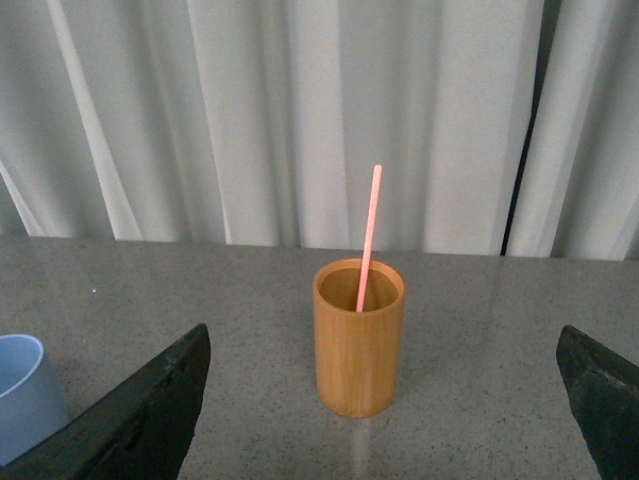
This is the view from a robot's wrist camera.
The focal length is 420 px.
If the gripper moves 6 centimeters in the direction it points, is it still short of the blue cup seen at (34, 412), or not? Yep.
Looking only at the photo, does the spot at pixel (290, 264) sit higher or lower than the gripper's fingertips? Higher.
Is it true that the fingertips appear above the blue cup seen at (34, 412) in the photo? Yep.
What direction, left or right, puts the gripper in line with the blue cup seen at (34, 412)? left
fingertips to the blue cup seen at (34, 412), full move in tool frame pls 24.9 centimeters left, 21.1 centimeters down and 14.1 centimeters forward.
